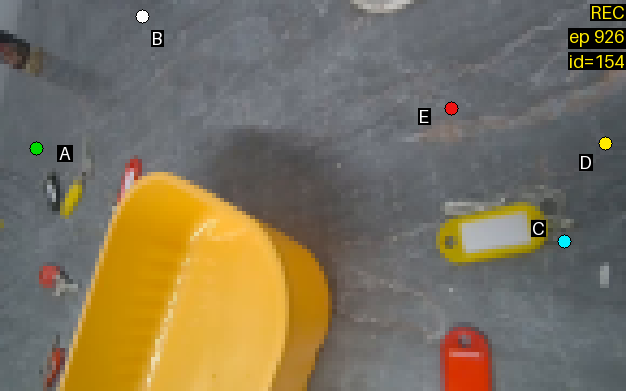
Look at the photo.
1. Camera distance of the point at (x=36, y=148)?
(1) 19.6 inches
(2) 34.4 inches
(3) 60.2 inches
(1) 19.6 inches
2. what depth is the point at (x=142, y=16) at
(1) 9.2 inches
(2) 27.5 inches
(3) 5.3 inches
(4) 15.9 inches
(4) 15.9 inches
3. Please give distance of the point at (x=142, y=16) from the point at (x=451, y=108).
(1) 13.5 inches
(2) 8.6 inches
(1) 13.5 inches
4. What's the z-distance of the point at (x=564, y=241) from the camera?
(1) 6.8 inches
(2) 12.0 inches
(1) 6.8 inches
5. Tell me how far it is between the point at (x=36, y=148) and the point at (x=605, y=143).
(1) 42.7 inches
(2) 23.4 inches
(2) 23.4 inches
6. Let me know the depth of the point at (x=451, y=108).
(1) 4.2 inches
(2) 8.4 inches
(2) 8.4 inches
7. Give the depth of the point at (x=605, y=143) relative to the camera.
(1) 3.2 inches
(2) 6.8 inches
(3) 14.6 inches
(2) 6.8 inches
